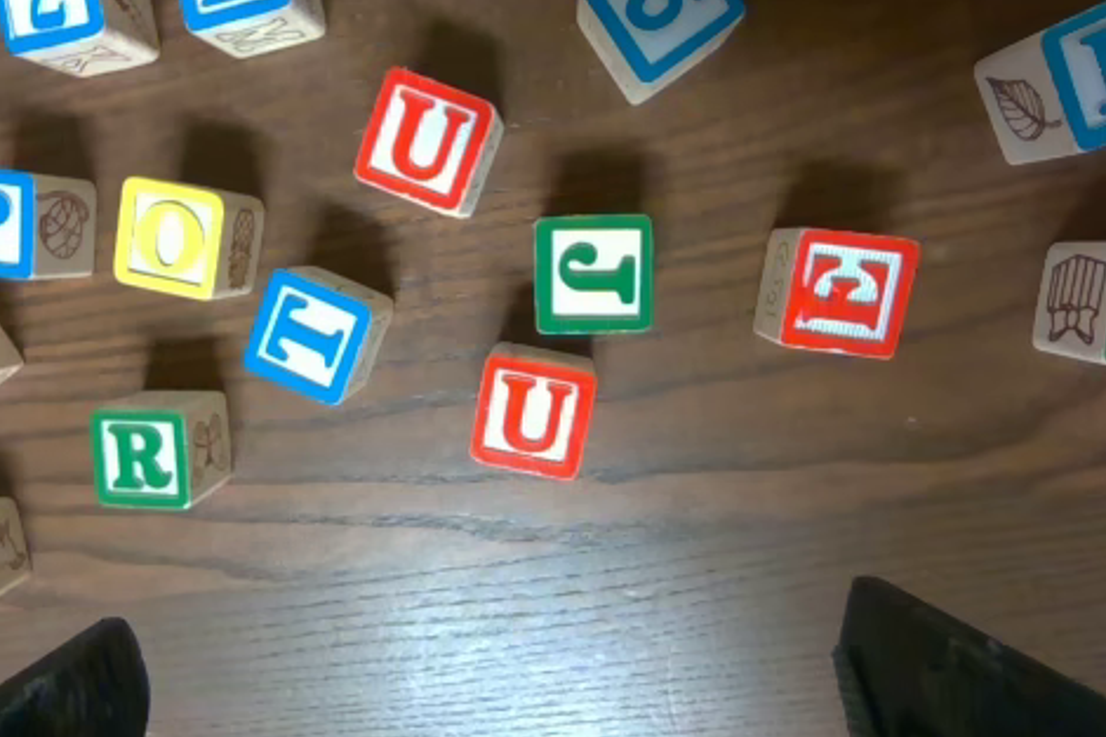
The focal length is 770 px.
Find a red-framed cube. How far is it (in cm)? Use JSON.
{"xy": [838, 274], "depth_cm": 19.1}
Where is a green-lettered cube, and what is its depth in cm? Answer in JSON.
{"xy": [594, 295], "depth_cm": 20.0}
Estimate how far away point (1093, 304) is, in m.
0.191
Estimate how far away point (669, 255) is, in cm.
22.5
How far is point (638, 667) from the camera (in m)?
0.250
